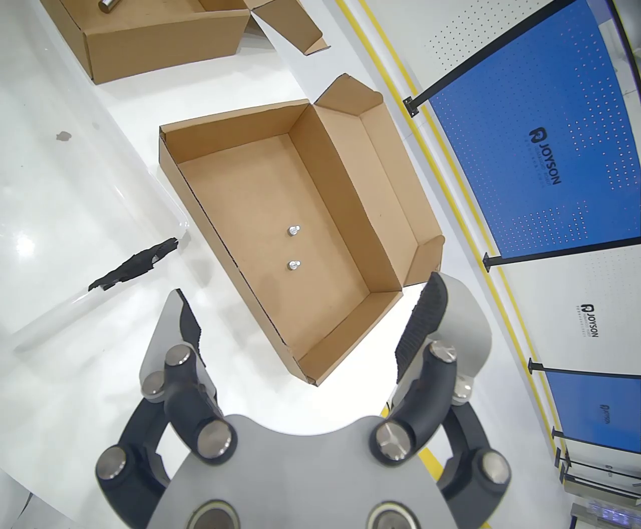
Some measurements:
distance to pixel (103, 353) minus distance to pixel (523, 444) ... -1.94 m
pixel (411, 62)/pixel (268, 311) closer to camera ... pixel (268, 311)
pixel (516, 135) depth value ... 1.42 m
